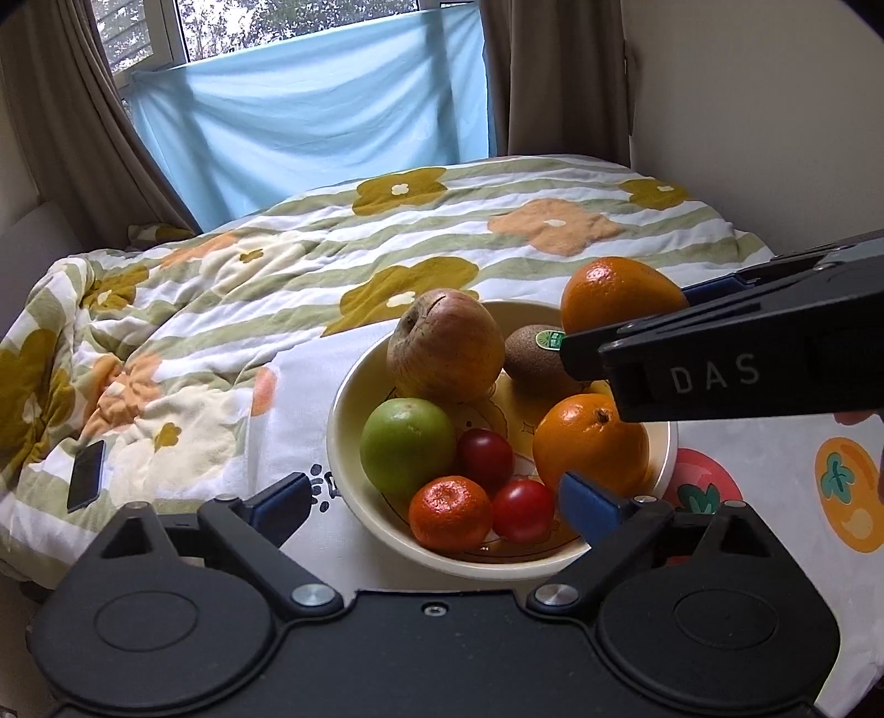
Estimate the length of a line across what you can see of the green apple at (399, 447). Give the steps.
Real span: about 5.0 cm
Endpoints: (364, 470), (448, 417)
Apparent span = sqrt((448 - 364)^2 + (470 - 417)^2) = 99 px
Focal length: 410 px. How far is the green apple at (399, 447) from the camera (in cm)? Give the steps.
Distance from the camera = focal length * real span / apparent span = 410 * 5.0 / 99 = 20.7 cm
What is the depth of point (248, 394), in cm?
58.2
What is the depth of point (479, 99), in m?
1.28
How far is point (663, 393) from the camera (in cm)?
8.8
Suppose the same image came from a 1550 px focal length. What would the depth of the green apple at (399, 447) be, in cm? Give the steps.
Distance from the camera = focal length * real span / apparent span = 1550 * 5.0 / 99 = 78.3 cm
